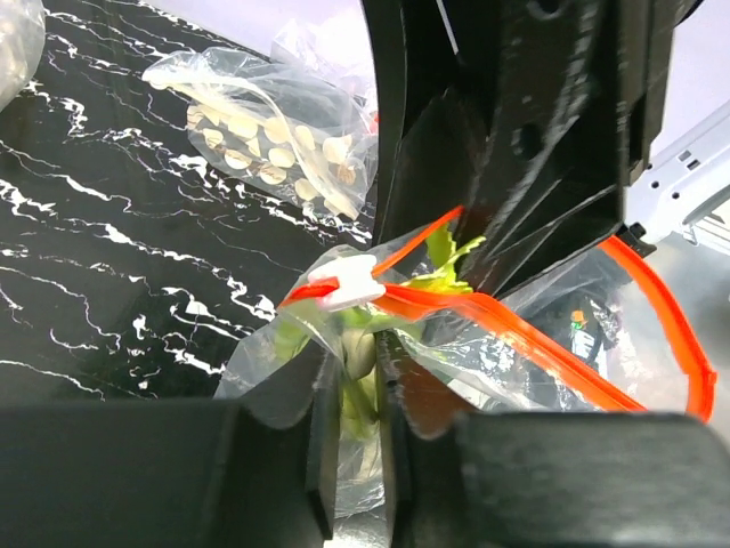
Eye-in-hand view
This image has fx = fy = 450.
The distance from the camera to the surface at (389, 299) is 11 centimeters.
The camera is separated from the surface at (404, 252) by 12 centimeters.
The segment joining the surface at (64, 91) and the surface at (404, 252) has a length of 56 centimeters.
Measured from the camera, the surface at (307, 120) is 46 centimeters away.
